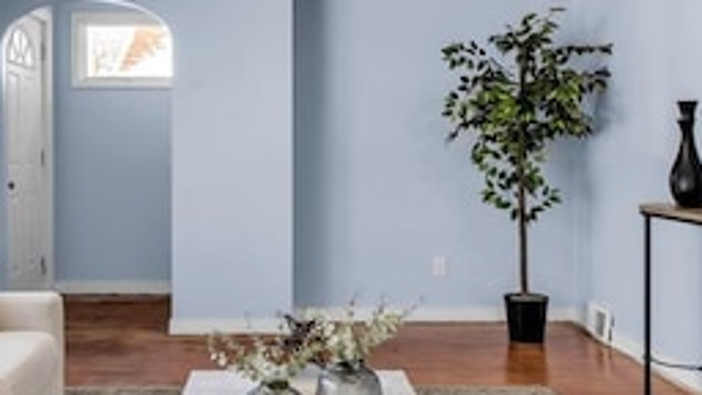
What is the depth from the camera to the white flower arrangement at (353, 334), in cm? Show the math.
Edges: (282, 322), (406, 322)
Actual span parallel to the image plane ≈ 31.7 cm
Span in the image = 406 − 282 = 124 px
Focal length ≈ 840 px
Depth = focal length × actual span ÷ span in the image = 840 × 31.7 ÷ 124 = 214.7 cm
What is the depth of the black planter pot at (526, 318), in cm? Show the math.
Edges: (526, 291), (526, 344)
Actual span parallel to the image plane ≈ 30.5 cm
Span in the image = 344 − 291 = 53 px
Depth = focal length × actual span ÷ span in the image = 840 × 30.5 ÷ 53 = 483.4 cm
